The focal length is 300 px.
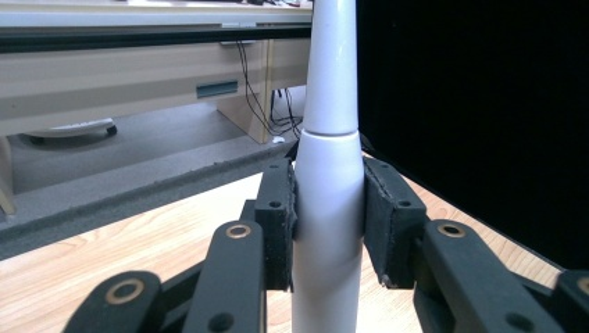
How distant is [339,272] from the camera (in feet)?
0.317

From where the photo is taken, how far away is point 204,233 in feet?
1.340

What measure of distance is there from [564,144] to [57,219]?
5.331 feet

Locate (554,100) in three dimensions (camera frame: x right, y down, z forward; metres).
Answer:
(0.528, -0.135, 0.606)

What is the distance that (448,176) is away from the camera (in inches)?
32.49

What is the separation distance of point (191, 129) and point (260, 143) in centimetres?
45.0

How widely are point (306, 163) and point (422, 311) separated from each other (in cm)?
4.8

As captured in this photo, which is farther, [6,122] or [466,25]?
[6,122]

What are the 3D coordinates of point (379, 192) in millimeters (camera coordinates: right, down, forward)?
(23, 7, 82)

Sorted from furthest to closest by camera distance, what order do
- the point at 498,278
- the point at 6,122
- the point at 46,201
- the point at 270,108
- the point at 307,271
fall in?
the point at 270,108 > the point at 46,201 > the point at 6,122 > the point at 307,271 > the point at 498,278

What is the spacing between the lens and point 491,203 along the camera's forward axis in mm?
751

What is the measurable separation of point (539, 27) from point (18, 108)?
151.2 cm

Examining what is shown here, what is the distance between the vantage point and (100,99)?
3.835ft

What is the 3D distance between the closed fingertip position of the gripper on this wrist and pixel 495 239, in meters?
0.459

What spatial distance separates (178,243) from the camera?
0.391m

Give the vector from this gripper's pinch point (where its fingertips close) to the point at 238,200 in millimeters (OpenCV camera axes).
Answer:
(-98, 45, 358)

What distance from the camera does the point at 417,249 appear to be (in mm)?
73

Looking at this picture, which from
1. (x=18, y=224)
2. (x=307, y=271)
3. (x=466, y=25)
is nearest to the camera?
(x=307, y=271)

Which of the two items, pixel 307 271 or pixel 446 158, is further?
pixel 446 158

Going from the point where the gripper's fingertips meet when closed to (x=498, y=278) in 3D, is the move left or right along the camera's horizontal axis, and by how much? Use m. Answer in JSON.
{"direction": "right", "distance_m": 0.027}

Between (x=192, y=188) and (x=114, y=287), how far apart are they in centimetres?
145.1

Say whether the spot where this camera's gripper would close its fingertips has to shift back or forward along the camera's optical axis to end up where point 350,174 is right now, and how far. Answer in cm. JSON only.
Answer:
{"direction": "back", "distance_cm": 2.4}

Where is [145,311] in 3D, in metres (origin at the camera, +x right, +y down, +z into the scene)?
(-0.025, 0.024, 0.051)

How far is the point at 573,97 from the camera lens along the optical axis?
23.05 inches

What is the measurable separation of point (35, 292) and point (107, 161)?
1364 mm

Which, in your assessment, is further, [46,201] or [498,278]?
[46,201]

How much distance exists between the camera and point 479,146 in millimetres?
740
